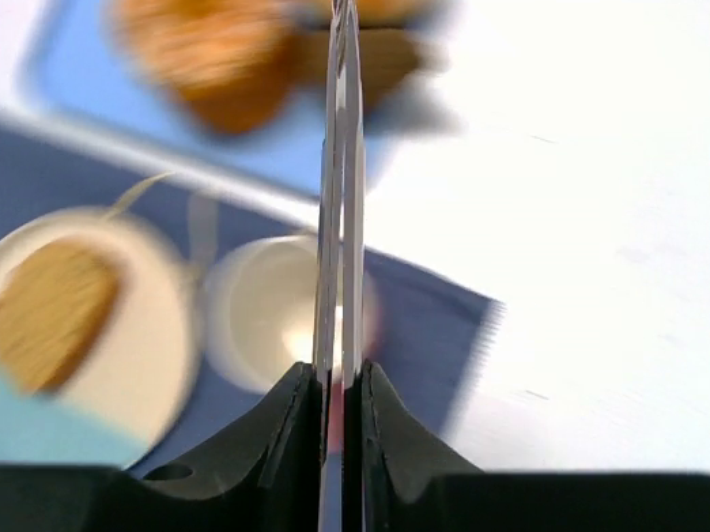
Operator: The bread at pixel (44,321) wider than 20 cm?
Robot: No
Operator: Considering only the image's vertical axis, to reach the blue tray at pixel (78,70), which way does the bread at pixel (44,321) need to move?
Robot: Up
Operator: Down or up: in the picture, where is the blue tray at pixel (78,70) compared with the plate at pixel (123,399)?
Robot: Up
